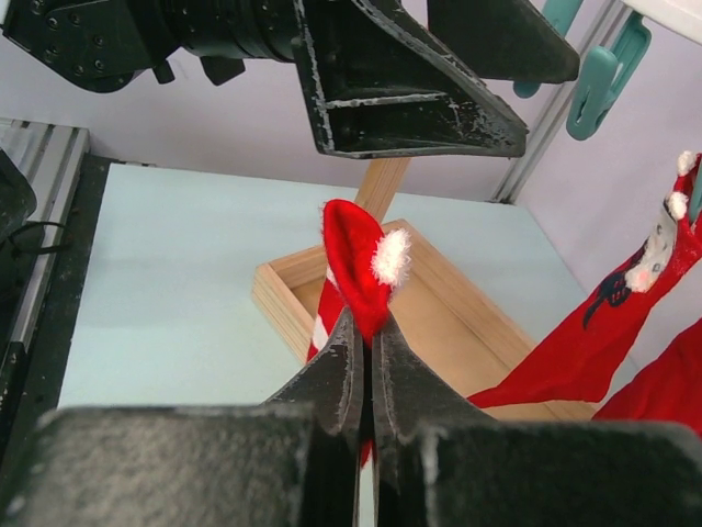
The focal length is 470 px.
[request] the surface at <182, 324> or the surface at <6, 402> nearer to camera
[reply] The surface at <6, 402> is in front.
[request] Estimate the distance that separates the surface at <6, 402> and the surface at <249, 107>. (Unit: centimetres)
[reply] 48.6 cm or so.
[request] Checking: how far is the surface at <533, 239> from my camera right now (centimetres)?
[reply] I'd say 81.8 cm.
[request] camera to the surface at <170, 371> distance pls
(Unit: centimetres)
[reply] 46.5 cm, roughly.
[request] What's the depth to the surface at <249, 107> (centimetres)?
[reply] About 71.3 cm.
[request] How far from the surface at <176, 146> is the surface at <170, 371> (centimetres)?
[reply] Just about 40.2 cm.
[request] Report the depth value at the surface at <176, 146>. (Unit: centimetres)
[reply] Roughly 73.5 cm.
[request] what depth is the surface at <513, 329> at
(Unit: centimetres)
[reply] Roughly 56.3 cm.
